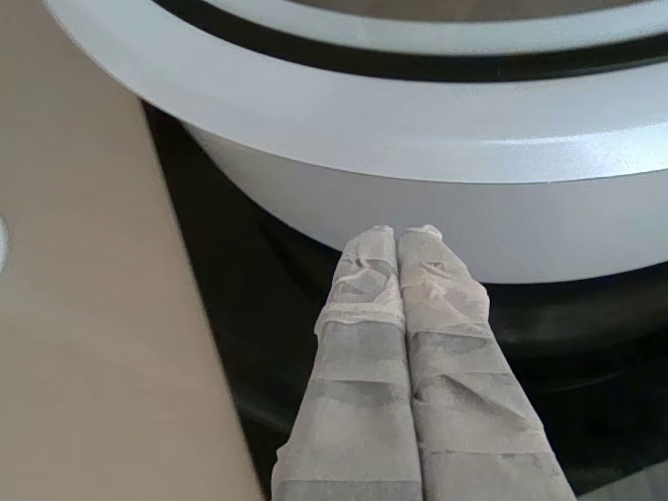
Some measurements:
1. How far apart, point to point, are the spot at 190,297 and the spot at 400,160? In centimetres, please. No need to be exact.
My estimate is 16 centimetres.
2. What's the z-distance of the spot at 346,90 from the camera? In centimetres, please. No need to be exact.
15 centimetres, roughly.
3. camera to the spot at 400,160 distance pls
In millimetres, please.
About 148 millimetres from the camera.
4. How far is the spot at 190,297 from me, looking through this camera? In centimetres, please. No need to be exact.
28 centimetres from the camera.
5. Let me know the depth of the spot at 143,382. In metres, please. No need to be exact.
Around 0.27 metres.
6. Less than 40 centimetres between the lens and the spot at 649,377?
Yep.
